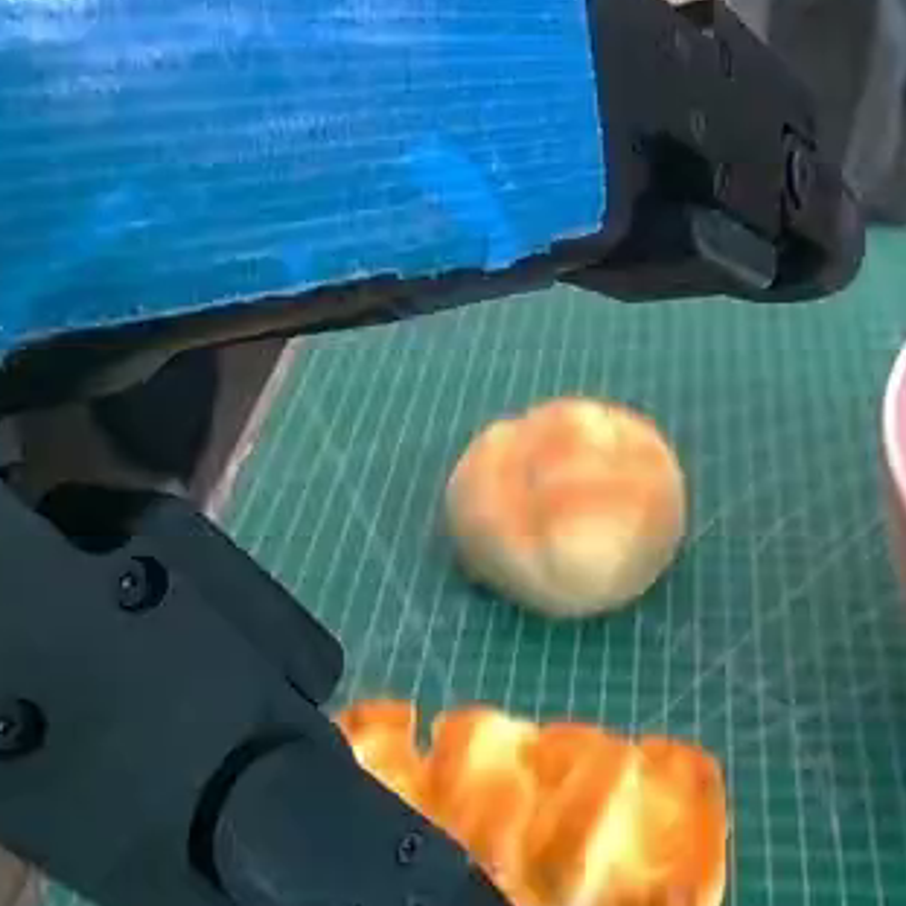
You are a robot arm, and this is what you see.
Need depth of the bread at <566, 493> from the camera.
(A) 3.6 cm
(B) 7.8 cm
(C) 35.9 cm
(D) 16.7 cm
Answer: C
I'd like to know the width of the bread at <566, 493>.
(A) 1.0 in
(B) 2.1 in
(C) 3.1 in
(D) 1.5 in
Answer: C
